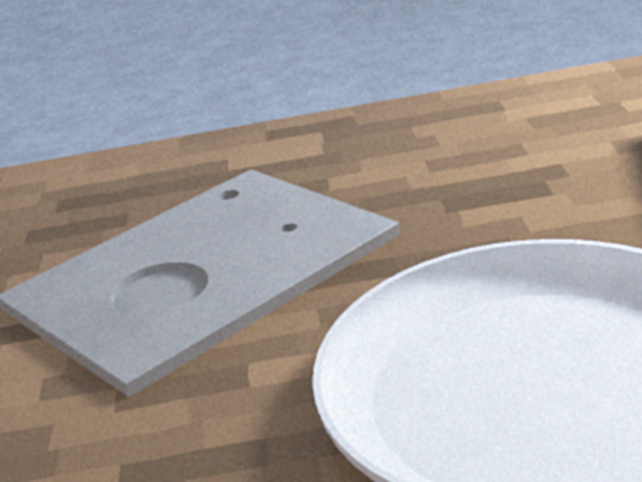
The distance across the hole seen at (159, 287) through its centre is 5 cm.
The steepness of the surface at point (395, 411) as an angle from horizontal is 0 degrees.
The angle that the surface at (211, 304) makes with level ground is 0 degrees.
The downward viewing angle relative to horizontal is 28 degrees.
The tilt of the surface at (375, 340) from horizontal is 26 degrees.
